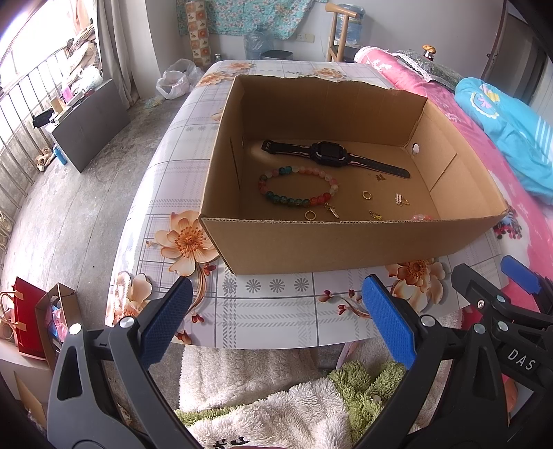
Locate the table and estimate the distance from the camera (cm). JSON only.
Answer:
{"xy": [273, 325], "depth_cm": 19.1}

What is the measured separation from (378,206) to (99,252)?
3.514 feet

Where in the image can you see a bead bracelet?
(297,187)

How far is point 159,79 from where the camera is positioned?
1214 millimetres

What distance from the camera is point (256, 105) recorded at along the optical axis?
0.276 metres

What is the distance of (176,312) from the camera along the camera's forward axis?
0.277 ft

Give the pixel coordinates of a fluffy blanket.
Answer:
(262, 408)

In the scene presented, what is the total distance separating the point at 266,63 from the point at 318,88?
1.514 ft

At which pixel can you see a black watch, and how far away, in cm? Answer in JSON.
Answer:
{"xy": [328, 155], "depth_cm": 29.2}

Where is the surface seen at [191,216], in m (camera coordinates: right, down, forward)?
(-0.109, -0.004, 0.251)

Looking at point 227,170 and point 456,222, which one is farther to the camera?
point 227,170

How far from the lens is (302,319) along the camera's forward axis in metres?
0.194

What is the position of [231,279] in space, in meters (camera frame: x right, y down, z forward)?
(-0.050, 0.063, 0.214)

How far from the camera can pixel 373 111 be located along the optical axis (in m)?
0.282

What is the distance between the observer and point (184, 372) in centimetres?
21.6

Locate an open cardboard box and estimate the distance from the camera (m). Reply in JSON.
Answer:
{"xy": [345, 242], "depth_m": 0.153}

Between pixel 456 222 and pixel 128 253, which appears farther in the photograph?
pixel 128 253

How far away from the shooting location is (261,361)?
0.695 ft

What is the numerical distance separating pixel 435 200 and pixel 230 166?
308 mm

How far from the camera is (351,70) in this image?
564 mm

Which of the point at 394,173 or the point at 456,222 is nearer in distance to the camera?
the point at 456,222

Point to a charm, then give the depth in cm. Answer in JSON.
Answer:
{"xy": [401, 199], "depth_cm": 27.7}

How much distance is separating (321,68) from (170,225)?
64.6cm
